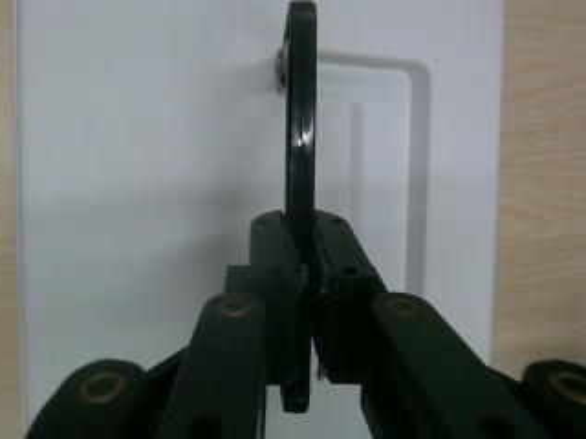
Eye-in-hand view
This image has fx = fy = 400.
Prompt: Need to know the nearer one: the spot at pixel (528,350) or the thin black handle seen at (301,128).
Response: the thin black handle seen at (301,128)

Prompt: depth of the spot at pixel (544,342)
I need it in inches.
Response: 14.8 in

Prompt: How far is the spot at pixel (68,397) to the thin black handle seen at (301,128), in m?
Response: 0.072 m

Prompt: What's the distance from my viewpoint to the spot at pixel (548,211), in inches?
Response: 14.3 in

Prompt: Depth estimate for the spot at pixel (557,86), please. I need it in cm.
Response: 35.3 cm

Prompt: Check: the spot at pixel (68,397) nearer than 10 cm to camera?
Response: yes

